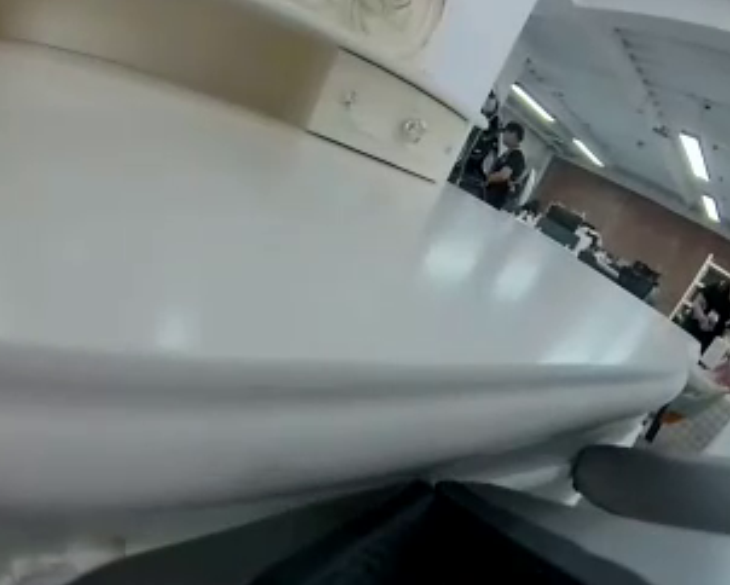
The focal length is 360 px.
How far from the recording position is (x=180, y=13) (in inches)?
8.94

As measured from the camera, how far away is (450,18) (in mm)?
386

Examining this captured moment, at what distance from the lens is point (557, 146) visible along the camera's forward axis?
4217 mm

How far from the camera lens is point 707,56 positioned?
66.21 inches

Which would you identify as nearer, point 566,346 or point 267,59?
point 566,346

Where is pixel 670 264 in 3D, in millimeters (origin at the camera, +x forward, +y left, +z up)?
(3654, -3894, 373)

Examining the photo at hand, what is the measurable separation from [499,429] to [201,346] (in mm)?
60

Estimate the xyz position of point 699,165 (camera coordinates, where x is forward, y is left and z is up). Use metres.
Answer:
(2.868, -3.645, 1.459)

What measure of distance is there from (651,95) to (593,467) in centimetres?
439.6

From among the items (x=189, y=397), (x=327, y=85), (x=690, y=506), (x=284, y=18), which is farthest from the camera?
(x=327, y=85)

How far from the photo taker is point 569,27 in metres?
2.49

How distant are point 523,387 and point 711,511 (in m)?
0.08

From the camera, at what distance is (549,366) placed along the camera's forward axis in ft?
0.24

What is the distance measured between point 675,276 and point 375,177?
16.967 feet

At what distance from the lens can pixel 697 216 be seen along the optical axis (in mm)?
3380

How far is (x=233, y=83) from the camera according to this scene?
0.911ft

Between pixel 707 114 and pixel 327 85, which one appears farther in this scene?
pixel 707 114

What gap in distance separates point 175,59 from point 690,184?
531.2 cm

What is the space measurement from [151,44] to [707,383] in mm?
2643

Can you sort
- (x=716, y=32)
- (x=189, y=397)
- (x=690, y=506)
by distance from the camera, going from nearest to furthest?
(x=189, y=397) → (x=690, y=506) → (x=716, y=32)

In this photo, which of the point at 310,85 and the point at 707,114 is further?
the point at 707,114

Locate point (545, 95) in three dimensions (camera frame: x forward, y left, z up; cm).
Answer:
(394.8, -223.0, 257.6)

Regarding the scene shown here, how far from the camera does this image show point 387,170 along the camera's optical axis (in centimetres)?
31.2
